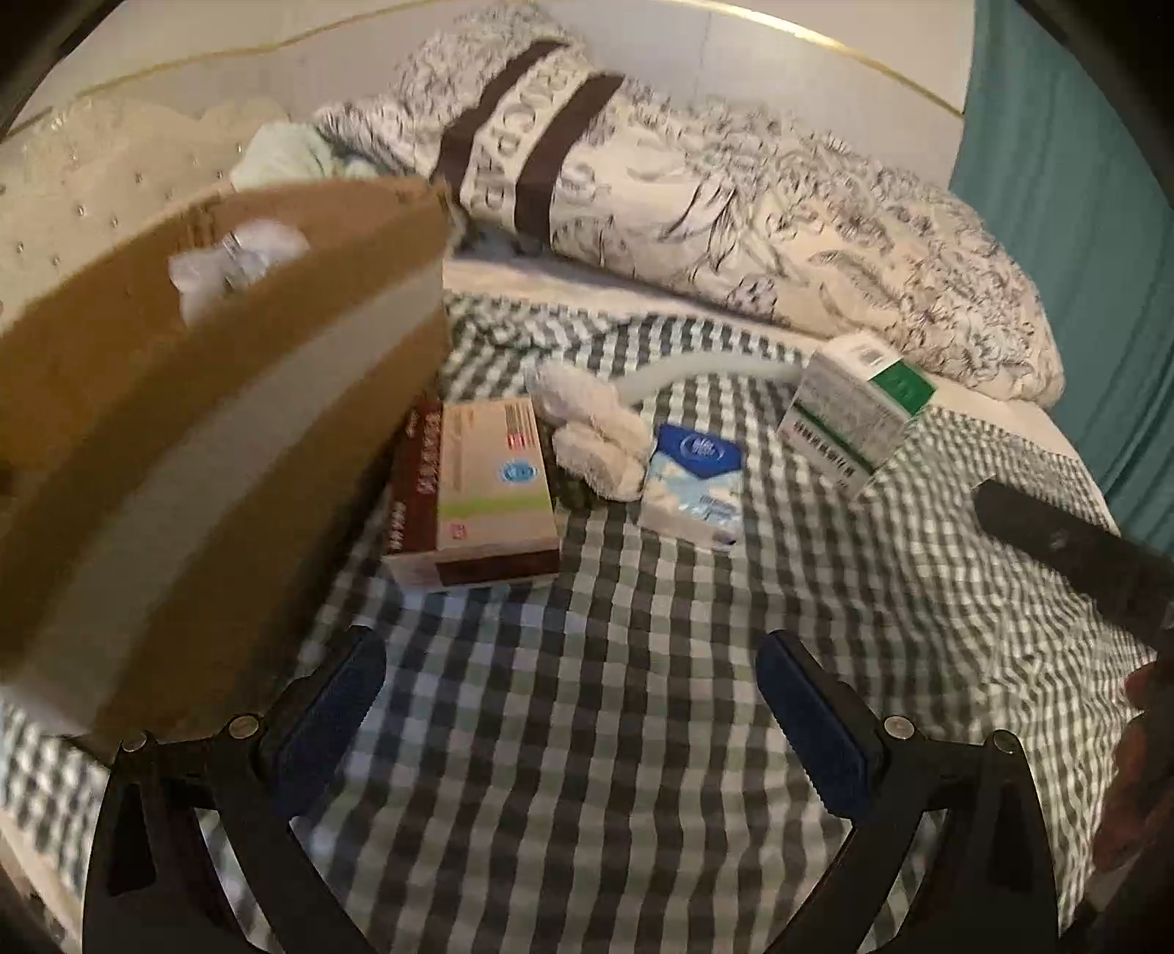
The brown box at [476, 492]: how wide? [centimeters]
~7.2 centimeters

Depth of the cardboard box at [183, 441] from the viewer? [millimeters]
~84 millimeters

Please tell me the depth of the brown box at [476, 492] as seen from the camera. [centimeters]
~19.5 centimeters

